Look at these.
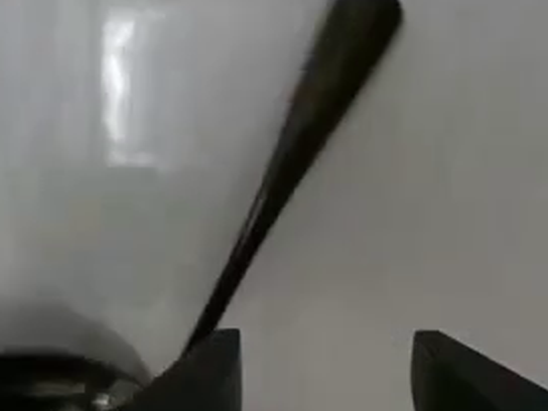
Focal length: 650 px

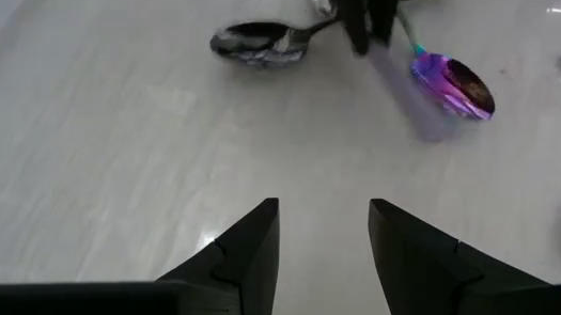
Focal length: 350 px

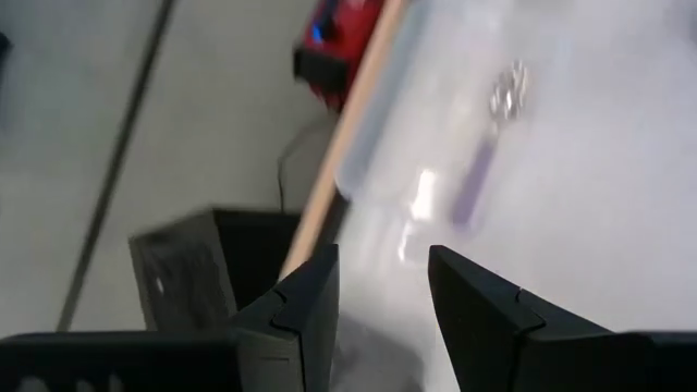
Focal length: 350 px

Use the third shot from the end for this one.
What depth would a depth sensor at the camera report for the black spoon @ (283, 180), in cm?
about 15.5 centimeters

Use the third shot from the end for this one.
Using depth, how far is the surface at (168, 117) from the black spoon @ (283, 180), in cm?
about 3.0 centimeters

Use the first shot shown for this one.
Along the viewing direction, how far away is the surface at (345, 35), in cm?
about 15.1 centimeters

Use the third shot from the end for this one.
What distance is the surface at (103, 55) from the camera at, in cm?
about 14.9 centimeters

